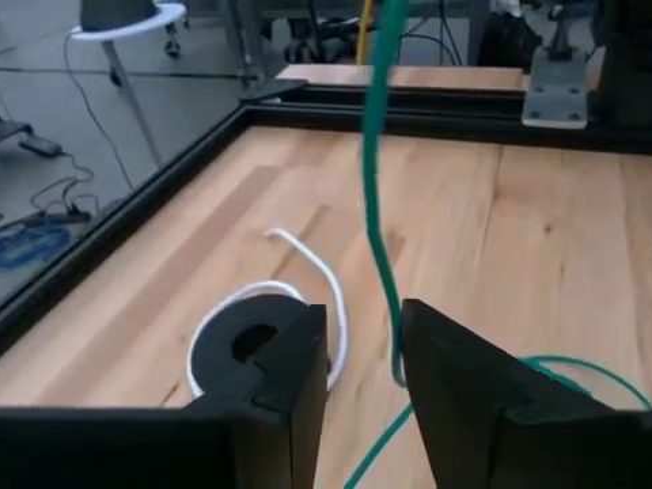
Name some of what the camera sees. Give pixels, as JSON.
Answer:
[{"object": "teal cord", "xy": [371, 194]}]

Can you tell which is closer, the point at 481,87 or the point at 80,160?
the point at 481,87

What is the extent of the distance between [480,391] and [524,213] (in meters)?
0.289

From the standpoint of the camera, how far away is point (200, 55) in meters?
3.209

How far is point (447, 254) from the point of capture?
299mm

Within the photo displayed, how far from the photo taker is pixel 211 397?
61mm

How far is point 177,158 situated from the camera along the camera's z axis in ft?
1.360

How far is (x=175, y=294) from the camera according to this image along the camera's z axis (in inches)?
11.98

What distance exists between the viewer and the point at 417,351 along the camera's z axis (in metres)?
0.088

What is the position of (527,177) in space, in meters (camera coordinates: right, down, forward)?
(0.162, -0.054, 0.354)

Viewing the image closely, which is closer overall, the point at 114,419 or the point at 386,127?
the point at 114,419

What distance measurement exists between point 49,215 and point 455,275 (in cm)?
196.4

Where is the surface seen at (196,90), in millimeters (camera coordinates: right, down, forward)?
(-785, -932, 2661)

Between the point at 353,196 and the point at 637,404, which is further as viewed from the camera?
the point at 353,196

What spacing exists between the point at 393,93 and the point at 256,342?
0.330 m

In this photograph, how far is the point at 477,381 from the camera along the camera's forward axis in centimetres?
6.6

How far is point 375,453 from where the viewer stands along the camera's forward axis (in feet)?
0.673

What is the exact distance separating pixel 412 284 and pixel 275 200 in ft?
0.489
